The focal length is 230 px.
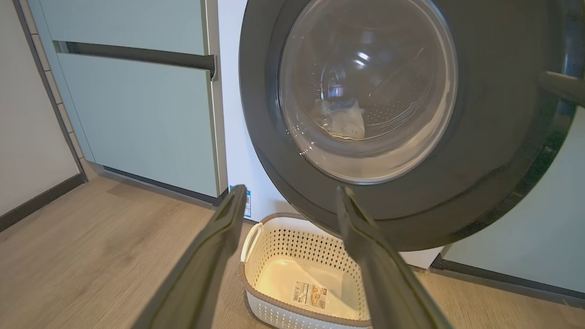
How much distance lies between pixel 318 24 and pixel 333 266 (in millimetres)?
576

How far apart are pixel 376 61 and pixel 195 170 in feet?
1.861

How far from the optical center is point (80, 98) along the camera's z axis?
0.703m

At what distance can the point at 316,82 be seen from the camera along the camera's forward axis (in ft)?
1.578

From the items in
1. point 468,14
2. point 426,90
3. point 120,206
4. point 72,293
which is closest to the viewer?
point 468,14

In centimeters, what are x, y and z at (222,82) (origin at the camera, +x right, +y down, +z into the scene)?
(-15.9, -18.5, 51.8)

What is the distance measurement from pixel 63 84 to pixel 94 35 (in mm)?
272

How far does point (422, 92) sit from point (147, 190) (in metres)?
0.961

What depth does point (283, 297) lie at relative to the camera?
0.566 m

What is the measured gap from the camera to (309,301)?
1.836 feet

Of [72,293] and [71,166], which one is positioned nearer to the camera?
[72,293]

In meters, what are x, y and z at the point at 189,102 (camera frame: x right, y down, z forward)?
(-0.261, -0.156, 0.575)

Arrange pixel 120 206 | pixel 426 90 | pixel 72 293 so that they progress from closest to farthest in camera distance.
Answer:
1. pixel 426 90
2. pixel 72 293
3. pixel 120 206

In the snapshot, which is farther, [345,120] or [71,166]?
[71,166]

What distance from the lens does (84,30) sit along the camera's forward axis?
1.845 feet

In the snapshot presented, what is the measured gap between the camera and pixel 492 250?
0.548m

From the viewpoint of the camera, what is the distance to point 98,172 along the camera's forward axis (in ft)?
3.144

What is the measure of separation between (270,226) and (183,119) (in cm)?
36.4

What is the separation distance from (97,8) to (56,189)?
70.2 cm

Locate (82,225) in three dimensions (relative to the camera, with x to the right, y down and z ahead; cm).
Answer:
(-68.9, 20.1, 73.1)

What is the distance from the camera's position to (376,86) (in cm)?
44.8

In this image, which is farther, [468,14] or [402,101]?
[402,101]

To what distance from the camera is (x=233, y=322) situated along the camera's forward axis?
517 mm
